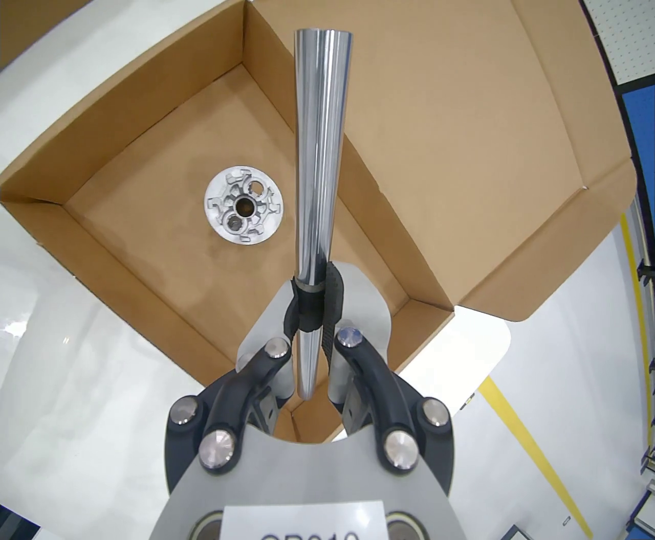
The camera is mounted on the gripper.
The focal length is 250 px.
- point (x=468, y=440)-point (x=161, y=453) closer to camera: Point (x=161, y=453)
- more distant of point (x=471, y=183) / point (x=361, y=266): Point (x=361, y=266)
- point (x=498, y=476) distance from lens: 51 inches
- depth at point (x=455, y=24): 7 inches
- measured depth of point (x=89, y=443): 9 inches
